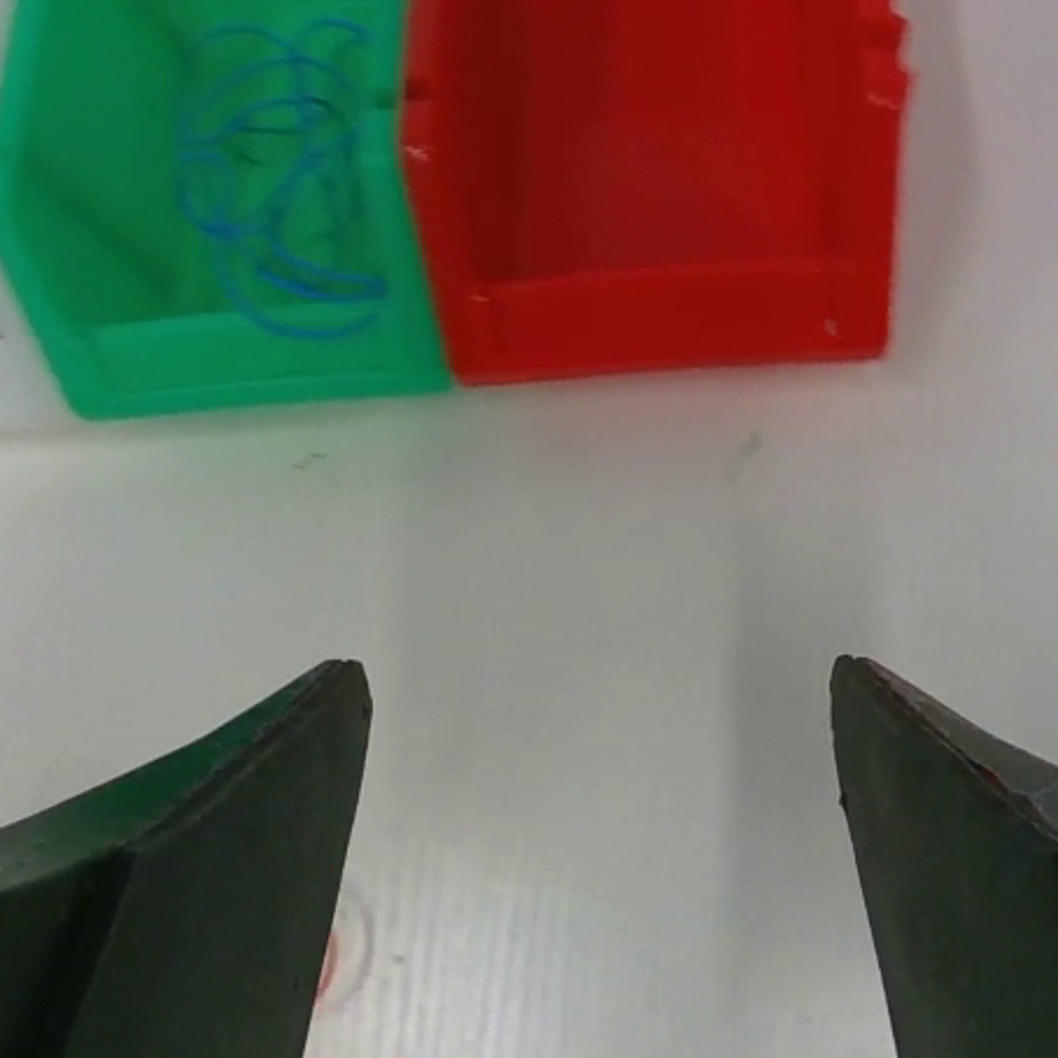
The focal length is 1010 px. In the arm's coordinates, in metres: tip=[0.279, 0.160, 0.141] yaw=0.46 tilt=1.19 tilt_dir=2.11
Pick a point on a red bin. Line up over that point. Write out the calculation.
Red bin: at (669, 327)
Going straight down, the gripper lands at: (694, 763)
Gap right in the picture ≈ 0.000 m
Gap up in the picture ≈ 0.110 m
Picture right, in the arm's axes = (cos(yaw), sin(yaw)) = (cos(0.46), sin(0.46)) = (0.896, 0.444)
Picture up, in the arm's axes = (-sin(yaw), cos(yaw)) = (-0.444, 0.896)
Move = gap right × picture right + gap up × picture up = 0.000 × (0.896, 0.444) + 0.110 × (-0.444, 0.896) = (-0.049, 0.099) m
New position = tip + move = (0.279, 0.160) + (-0.049, 0.099) = (0.230, 0.259) m
Distance to move = √((-0.049)² + 0.099²) = 0.110 m
Lined up to begin with (within 0.02 m)? 0.110 ≥ 0.02, so no
